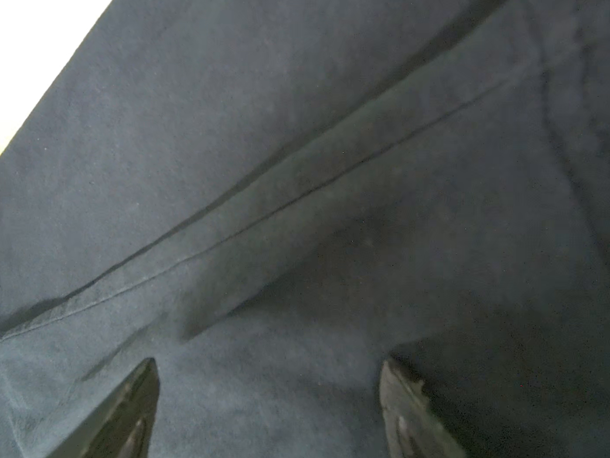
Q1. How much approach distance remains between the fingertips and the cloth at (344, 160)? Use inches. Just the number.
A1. 1

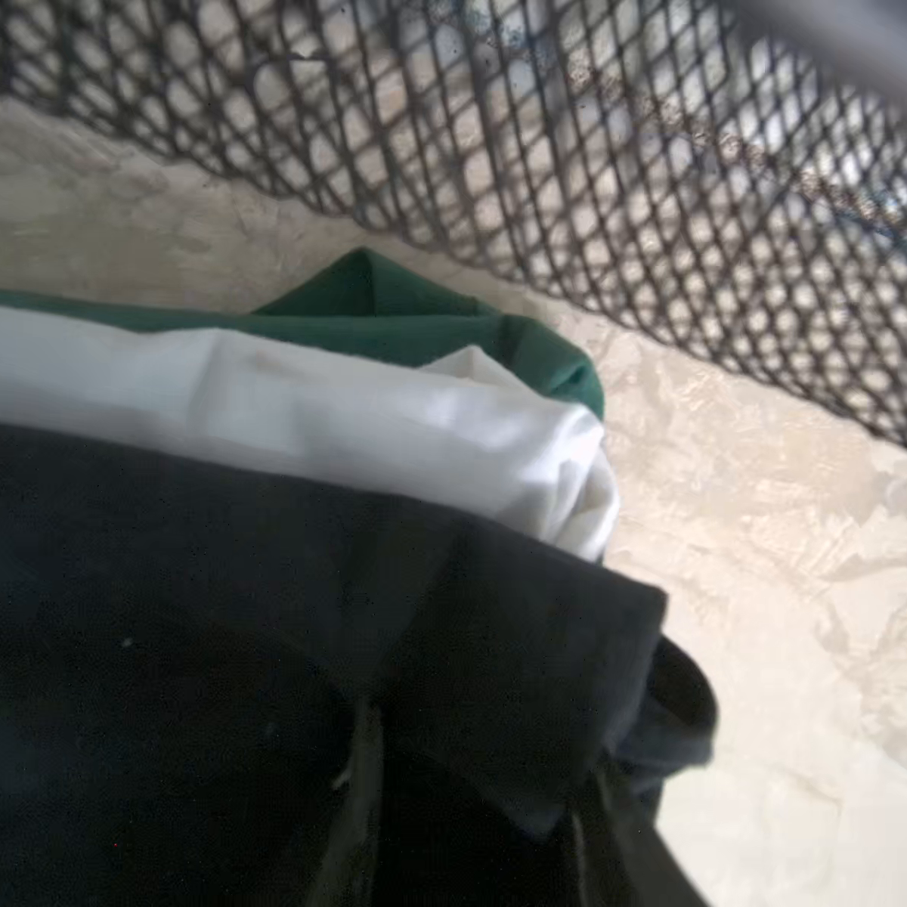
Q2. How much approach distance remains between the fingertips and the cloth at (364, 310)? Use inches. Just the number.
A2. 3

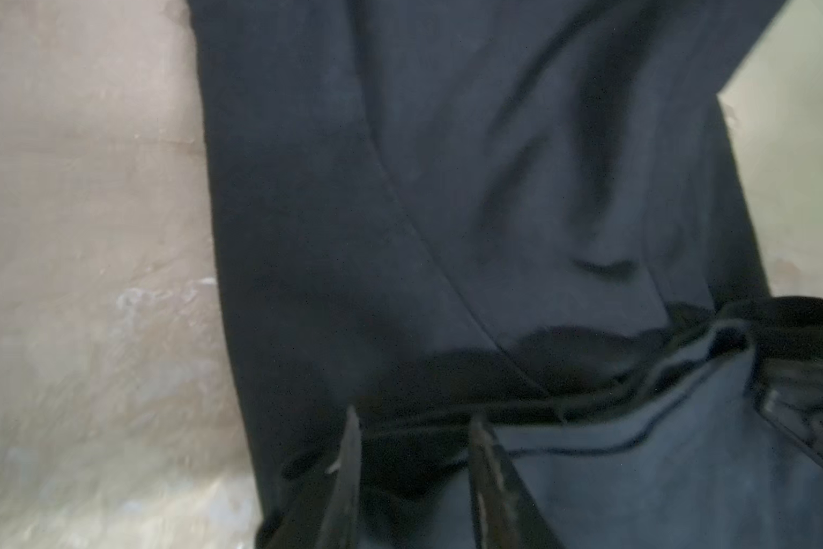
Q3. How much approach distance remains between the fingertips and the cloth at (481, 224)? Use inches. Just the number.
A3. 2

